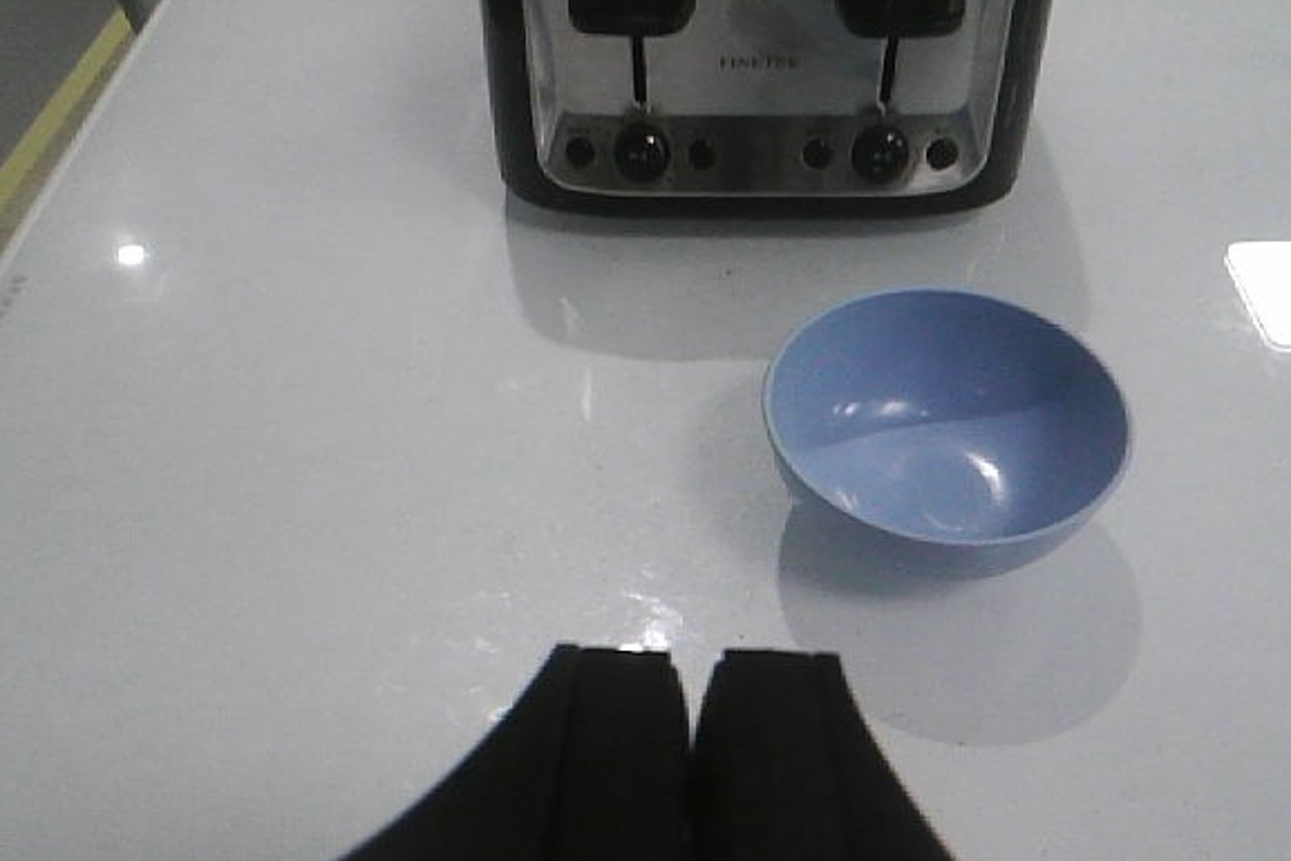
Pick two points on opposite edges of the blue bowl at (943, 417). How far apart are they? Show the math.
True size ≈ 13.3 cm
Opposite edges: (786, 346), (1105, 498)
Size in the image = √((1105 − 786)² + (498 − 346)²) = 353 px
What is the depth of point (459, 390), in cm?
49.8
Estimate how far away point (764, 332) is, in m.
0.520
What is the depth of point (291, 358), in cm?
51.3
